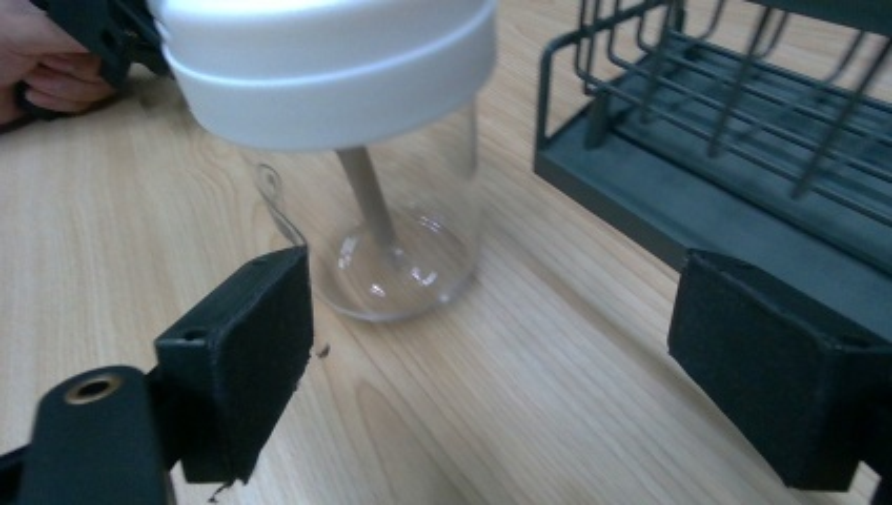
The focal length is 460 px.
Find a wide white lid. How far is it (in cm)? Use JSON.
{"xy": [308, 74], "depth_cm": 9.1}
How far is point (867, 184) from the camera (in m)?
0.160
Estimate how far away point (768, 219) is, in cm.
16.4
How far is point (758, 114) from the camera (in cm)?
18.6
